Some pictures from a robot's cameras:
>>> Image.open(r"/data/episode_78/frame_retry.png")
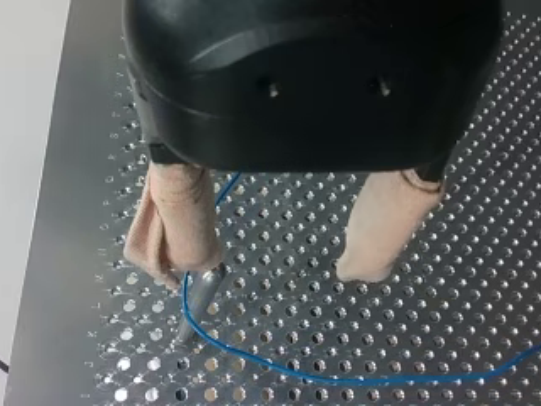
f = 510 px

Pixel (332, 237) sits 42.6 cm from the camera.
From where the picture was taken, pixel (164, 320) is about 36.4 cm away.
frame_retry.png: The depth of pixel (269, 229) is 41.4 cm.
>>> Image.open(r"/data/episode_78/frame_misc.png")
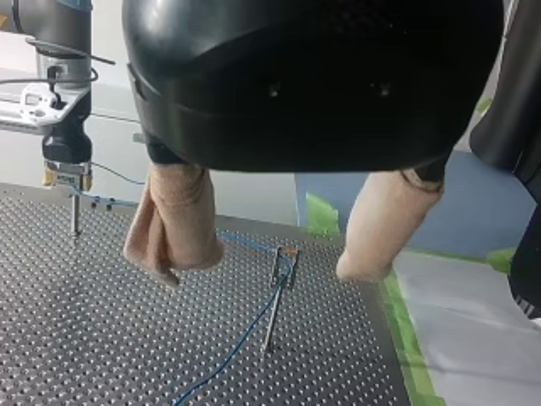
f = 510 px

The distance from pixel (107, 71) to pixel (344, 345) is 113.7 cm.
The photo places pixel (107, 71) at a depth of 153.0 cm.
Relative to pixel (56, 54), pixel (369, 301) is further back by 20.6 cm.
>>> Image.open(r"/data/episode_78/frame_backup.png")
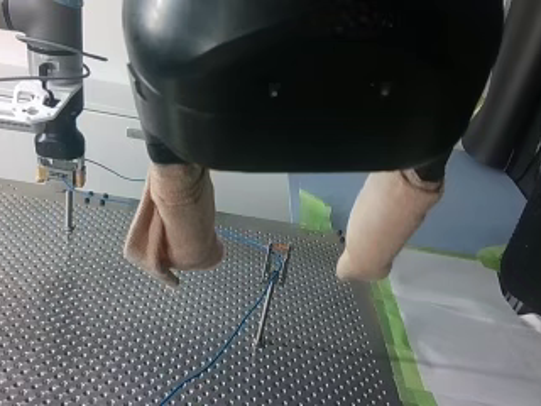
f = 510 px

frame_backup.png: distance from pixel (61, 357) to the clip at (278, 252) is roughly 31.0 cm
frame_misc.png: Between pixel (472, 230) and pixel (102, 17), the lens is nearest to pixel (472, 230).
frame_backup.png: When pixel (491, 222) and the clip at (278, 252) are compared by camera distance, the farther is pixel (491, 222).
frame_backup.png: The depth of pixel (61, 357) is 64.0 cm.
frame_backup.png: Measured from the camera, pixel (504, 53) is 149.5 cm away.
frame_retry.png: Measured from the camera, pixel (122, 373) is 34.2 cm away.
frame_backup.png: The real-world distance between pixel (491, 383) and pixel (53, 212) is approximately 79.9 cm.
